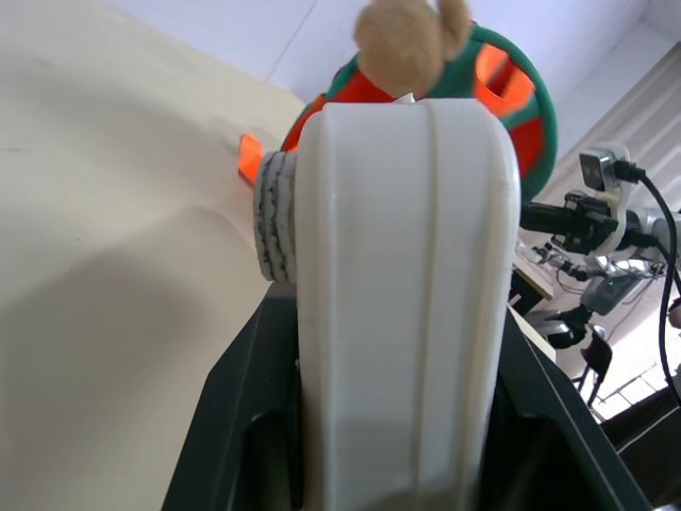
Guess how far the point at (205, 131) is from the lens.
[1] 69.3 centimetres
[2] 38.6 centimetres
[3] 21.4 centimetres
Answer: [2]
Please tell me the depth of the point at (355, 132) as seen from the camera.
[1] 6.1 centimetres
[2] 1.7 centimetres
[3] 11.5 centimetres
[4] 3.3 centimetres
Answer: [1]
how far the point at (306, 389) from the point at (205, 131)
[1] 37.1 centimetres
[2] 15.2 centimetres
[3] 23.7 centimetres
[4] 9.7 centimetres
Answer: [1]
What's the distance between the point at (492, 122) and the point at (355, 132)?
Answer: 2.0 centimetres
Work out how far the point at (285, 325) is from the camera's viewpoint.
[1] 7.1 centimetres
[2] 3.5 centimetres
[3] 14.3 centimetres
Answer: [1]
Which one is more distant from the lens: the point at (306, 389) or the point at (120, 265)?
[1] the point at (120, 265)
[2] the point at (306, 389)
Answer: [1]
